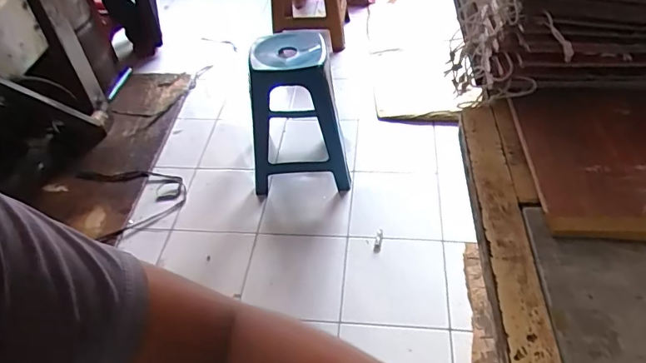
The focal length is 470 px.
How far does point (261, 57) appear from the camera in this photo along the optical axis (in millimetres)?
1481

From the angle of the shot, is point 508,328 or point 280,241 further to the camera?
point 280,241

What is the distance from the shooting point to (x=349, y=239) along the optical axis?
1.561m

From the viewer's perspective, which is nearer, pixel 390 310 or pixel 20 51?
pixel 390 310

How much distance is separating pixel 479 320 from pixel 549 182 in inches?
38.93

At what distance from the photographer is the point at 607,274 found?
1.210 feet

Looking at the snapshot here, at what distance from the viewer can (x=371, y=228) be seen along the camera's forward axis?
1576mm

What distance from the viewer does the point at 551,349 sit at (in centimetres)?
33.6

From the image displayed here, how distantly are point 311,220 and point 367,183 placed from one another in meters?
0.270

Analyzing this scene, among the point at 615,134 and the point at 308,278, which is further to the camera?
the point at 308,278

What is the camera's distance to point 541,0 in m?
0.473

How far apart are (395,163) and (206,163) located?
841mm

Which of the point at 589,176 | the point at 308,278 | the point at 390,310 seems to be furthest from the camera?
the point at 308,278

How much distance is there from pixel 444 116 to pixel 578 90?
1423 millimetres

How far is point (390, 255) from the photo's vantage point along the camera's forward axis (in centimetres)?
150.8

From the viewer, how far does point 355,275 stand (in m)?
1.485

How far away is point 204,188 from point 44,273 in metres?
1.539

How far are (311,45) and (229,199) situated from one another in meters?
0.636

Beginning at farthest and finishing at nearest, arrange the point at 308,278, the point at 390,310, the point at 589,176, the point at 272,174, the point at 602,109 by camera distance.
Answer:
the point at 272,174, the point at 308,278, the point at 390,310, the point at 602,109, the point at 589,176

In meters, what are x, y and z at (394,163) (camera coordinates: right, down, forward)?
(0.273, -0.069, 1.817)

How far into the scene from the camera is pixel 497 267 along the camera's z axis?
38.9 cm

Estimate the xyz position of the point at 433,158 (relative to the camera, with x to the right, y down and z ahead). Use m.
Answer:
(0.422, -0.088, 1.811)

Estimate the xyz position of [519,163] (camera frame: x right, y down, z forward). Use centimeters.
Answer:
(19.3, -1.8, 46.3)
